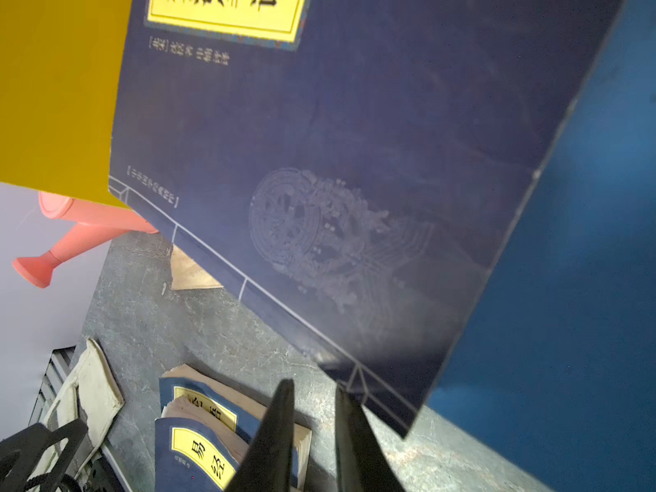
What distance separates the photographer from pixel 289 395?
0.293 feet

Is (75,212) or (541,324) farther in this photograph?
(75,212)

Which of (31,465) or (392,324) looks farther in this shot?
(31,465)

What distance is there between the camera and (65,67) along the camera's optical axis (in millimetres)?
124

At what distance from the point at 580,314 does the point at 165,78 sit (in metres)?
0.176

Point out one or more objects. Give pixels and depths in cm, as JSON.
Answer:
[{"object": "top shelved navy book", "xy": [340, 192], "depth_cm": 8.1}]

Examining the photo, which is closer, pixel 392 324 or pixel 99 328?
pixel 392 324

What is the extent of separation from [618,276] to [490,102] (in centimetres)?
5.6

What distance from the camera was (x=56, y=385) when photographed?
1.553ft

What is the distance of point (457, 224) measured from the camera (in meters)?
0.067

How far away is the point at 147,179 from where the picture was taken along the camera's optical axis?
5.28 inches

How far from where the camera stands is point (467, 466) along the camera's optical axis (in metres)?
0.208

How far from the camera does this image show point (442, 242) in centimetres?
6.8

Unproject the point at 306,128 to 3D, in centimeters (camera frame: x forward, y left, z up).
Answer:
(8.6, 0.7, 3.5)

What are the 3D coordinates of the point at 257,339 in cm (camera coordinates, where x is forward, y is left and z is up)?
(29.6, 7.6, -9.4)

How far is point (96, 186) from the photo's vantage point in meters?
0.152

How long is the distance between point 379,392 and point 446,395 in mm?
27

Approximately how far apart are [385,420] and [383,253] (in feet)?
0.140
